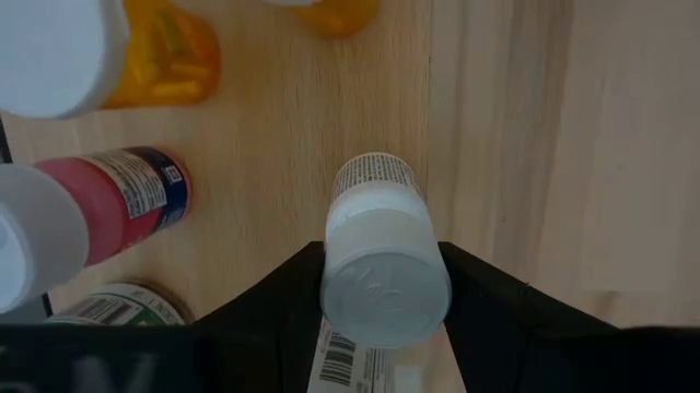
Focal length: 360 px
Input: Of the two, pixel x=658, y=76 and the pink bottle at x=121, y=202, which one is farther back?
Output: pixel x=658, y=76
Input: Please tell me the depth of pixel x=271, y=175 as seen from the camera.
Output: 15.5 cm
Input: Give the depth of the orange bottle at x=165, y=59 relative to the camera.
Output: 12.0 cm
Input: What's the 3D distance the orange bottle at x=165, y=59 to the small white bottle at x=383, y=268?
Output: 10.2 cm
